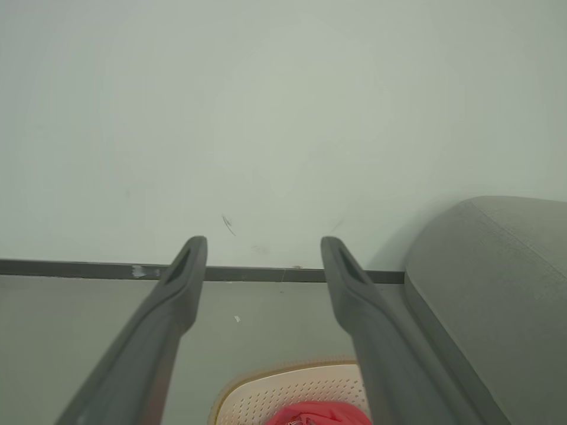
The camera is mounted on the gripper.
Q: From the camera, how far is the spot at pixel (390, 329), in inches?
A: 2.8
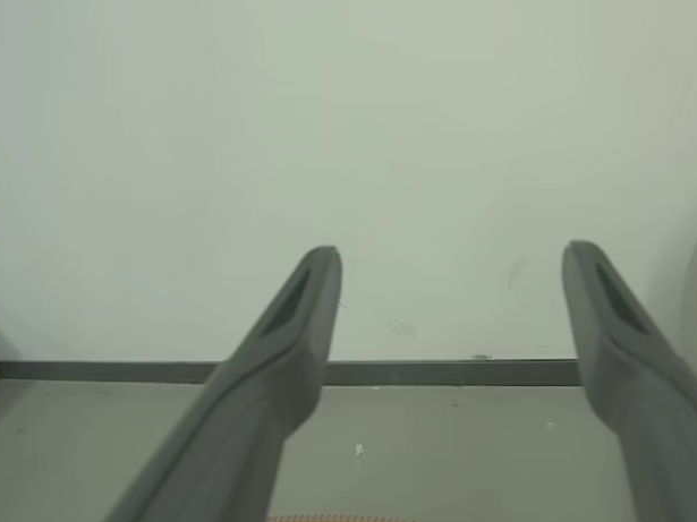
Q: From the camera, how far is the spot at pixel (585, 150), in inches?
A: 20.8
